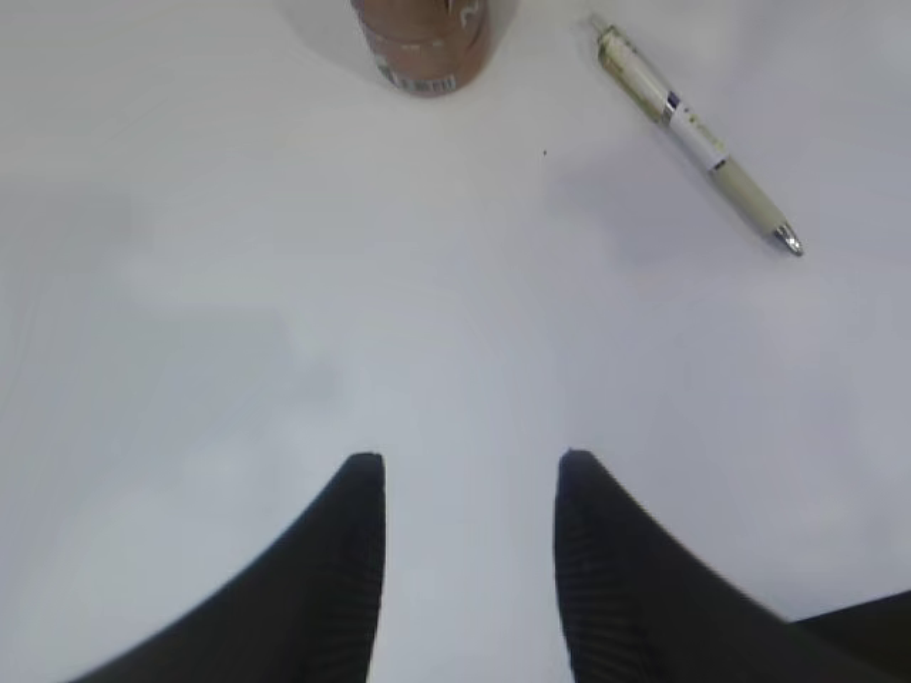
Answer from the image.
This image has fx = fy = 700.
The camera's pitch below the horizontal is 83°.
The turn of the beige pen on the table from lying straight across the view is 52°.
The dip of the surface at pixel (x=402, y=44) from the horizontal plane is 89°.
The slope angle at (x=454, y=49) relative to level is 89°.
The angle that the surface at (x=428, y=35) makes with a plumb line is 2°.
